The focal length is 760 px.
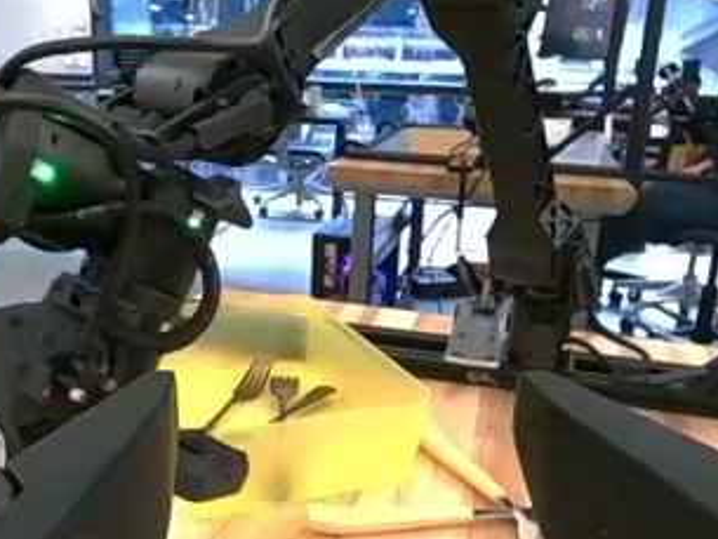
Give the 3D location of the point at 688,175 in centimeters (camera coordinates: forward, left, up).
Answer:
(225.9, -92.0, 26.6)

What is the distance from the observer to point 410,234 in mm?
2922

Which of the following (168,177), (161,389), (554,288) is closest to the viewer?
(161,389)

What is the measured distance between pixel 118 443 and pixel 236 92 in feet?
1.030

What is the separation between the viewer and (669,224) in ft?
7.542

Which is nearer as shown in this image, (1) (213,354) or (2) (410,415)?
(2) (410,415)

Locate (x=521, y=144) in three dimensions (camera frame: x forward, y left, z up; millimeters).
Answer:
(616, -125, 98)

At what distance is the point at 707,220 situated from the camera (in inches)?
90.25

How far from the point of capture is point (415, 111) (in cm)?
409.9

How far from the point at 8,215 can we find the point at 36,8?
5.187 metres

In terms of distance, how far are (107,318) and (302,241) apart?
12.212 feet

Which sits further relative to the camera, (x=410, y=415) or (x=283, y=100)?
(x=410, y=415)

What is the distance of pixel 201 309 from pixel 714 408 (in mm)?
497

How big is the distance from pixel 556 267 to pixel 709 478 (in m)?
0.623

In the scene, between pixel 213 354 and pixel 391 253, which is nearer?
pixel 213 354

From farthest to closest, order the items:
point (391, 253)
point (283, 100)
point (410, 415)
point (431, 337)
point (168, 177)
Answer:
point (391, 253)
point (431, 337)
point (410, 415)
point (283, 100)
point (168, 177)

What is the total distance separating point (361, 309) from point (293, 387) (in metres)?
0.243

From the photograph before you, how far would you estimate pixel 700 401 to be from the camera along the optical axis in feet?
2.261

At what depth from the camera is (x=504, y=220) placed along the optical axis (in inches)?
26.36

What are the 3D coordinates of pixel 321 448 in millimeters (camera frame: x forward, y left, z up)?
(515, 27, -121)

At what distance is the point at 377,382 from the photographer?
60.9cm

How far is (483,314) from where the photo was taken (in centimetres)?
83.6

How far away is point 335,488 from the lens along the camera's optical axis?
0.530 m
